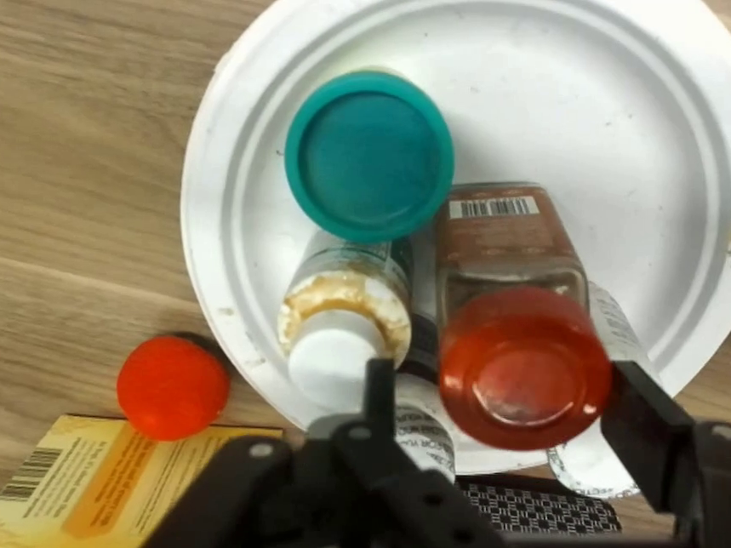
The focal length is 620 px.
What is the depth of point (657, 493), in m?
0.136
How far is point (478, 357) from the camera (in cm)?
15.4
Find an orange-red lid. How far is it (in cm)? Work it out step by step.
Pixel: (527, 368)
Endpoints: (441, 368), (610, 368)
Size in the image = 610 - 441 = 169 px
Real size: about 4.2 cm
Distance from the camera = focal length * real size / size in the image = 620 * 4.2 / 169 = 15.4 cm
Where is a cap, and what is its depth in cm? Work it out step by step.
Pixel: (368, 156)
Endpoints: (359, 71), (378, 241)
Size in the image = sqrt((378 - 359)^2 + (241 - 71)^2) = 171 px
Real size: about 5.0 cm
Distance from the camera = focal length * real size / size in the image = 620 * 5.0 / 171 = 18.1 cm
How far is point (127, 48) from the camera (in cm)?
22.6
